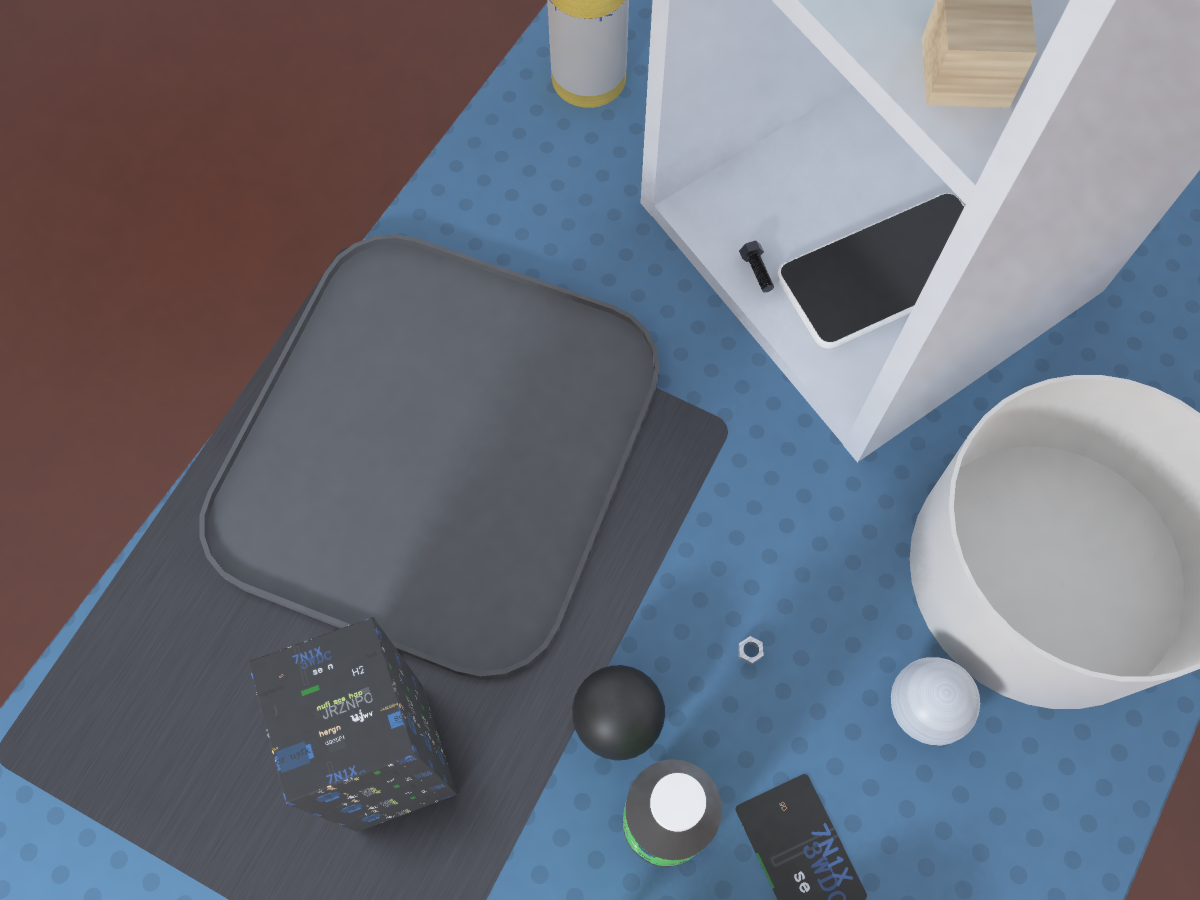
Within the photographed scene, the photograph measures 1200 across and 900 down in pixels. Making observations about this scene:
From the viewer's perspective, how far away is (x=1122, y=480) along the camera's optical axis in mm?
882

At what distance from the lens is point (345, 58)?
6.100 ft

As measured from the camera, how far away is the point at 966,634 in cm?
78.8

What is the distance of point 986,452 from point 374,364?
1.499 ft

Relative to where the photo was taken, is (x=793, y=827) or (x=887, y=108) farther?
(x=793, y=827)

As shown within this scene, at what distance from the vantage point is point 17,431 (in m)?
1.633

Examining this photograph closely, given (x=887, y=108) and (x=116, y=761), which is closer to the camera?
(x=887, y=108)

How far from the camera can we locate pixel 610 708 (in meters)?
0.765

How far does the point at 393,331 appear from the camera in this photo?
926 mm

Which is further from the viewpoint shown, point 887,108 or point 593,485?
point 593,485

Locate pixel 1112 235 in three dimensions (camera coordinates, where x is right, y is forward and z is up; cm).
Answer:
(33.3, 79.1, 14.0)

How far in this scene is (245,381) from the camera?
166.1 cm

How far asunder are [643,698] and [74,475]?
1.115 meters

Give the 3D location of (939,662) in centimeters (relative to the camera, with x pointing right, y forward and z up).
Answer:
(22.1, 79.0, -13.8)

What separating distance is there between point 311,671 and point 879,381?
39.8cm

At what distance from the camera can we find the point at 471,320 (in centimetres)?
92.9

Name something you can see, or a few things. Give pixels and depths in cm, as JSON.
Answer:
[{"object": "phone", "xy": [869, 271], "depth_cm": 92.1}, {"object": "block", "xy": [977, 52], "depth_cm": 56.3}]

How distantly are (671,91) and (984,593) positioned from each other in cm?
41.0
